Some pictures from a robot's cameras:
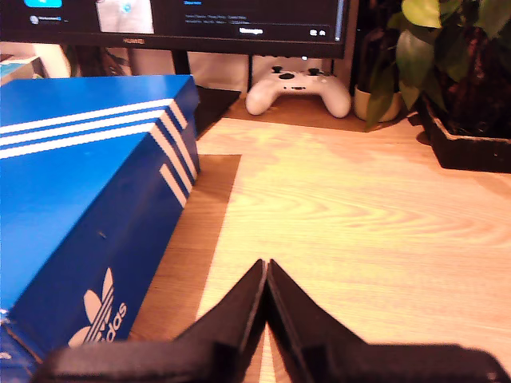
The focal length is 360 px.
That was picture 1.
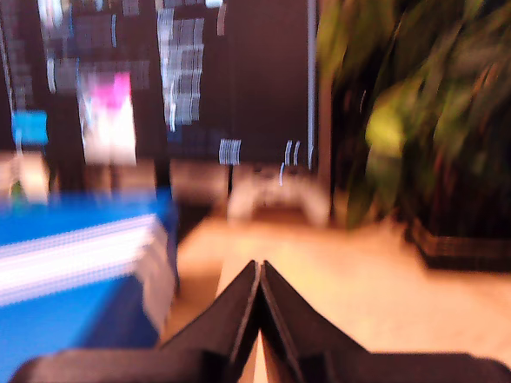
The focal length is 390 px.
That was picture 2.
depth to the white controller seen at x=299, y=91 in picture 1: 56.1 centimetres
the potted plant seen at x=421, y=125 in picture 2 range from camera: 40.8 centimetres
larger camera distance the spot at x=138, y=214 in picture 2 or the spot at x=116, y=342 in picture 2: The spot at x=138, y=214 in picture 2
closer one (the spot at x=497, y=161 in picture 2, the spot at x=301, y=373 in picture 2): The spot at x=301, y=373 in picture 2
